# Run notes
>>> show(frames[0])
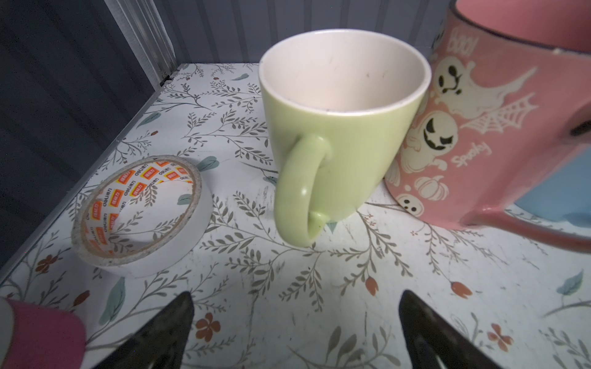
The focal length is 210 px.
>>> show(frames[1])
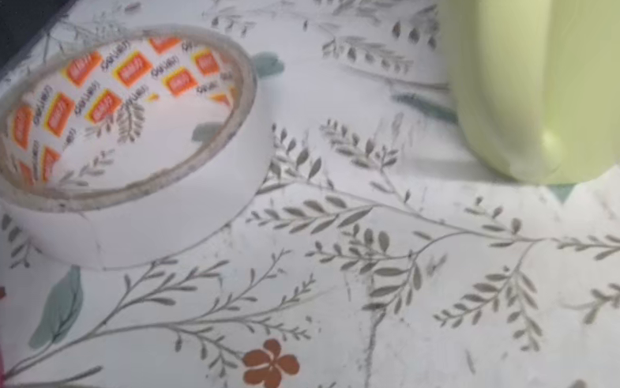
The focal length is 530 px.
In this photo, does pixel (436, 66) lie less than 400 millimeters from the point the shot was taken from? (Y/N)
Y
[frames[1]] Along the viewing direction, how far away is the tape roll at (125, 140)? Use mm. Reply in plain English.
Around 219 millimeters.
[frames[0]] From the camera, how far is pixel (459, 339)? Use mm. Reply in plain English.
Somewhere near 67 millimeters.
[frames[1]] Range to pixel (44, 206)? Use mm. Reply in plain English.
The depth is 162 millimeters.
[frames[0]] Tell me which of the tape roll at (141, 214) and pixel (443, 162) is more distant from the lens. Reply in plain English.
The tape roll at (141, 214) is further.
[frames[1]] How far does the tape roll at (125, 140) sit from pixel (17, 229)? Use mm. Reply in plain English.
roughly 48 millimeters
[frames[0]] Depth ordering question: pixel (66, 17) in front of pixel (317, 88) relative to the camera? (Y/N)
N
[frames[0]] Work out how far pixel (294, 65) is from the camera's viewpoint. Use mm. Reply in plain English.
Pixel (294, 65) sits about 122 millimeters away.
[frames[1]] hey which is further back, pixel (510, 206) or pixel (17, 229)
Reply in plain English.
Pixel (17, 229), it's more distant.
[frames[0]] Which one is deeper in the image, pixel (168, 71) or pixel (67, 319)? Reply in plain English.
Probably pixel (168, 71).
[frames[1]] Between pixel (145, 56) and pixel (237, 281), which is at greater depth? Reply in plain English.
Pixel (145, 56).
